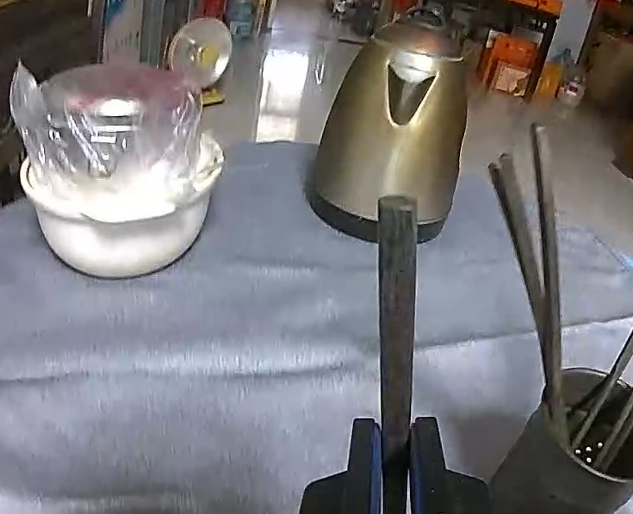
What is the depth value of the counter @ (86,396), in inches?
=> Approximately 12.8 in.
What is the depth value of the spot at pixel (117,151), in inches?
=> Approximately 14.3 in.
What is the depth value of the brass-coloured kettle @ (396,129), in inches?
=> Approximately 18.8 in.
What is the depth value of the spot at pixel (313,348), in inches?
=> Approximately 15.6 in.
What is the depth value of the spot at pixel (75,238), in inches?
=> Approximately 15.4 in.
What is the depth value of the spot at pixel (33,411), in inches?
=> Approximately 12.0 in.
